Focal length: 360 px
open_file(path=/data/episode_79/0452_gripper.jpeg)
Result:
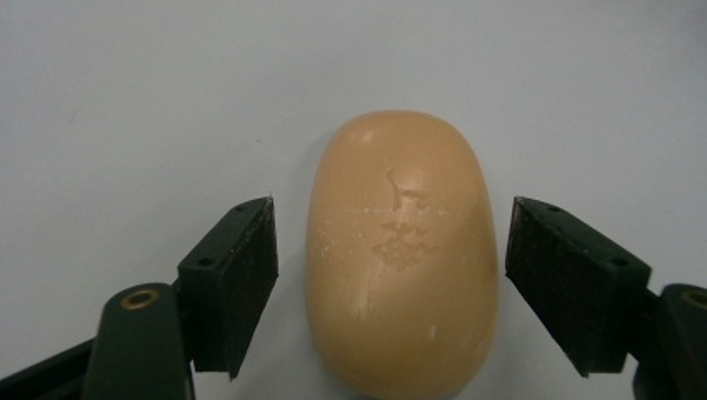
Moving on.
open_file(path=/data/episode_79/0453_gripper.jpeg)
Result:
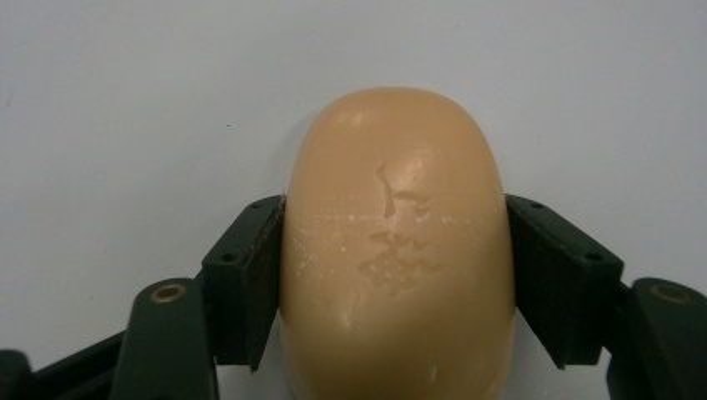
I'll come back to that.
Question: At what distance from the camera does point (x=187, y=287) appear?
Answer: About 66 mm.

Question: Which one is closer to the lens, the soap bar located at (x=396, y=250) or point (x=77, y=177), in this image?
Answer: The soap bar located at (x=396, y=250).

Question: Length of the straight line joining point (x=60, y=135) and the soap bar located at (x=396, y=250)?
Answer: About 123 mm.

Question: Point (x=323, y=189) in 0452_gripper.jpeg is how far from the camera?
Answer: About 114 mm.

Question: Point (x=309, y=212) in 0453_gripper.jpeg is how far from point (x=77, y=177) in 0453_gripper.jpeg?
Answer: About 88 mm.

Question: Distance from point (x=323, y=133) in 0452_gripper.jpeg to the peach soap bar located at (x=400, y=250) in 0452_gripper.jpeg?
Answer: About 64 mm.

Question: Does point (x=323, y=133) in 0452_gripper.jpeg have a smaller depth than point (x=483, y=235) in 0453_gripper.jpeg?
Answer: Nope.

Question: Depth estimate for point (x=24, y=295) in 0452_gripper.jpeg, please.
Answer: About 119 mm.

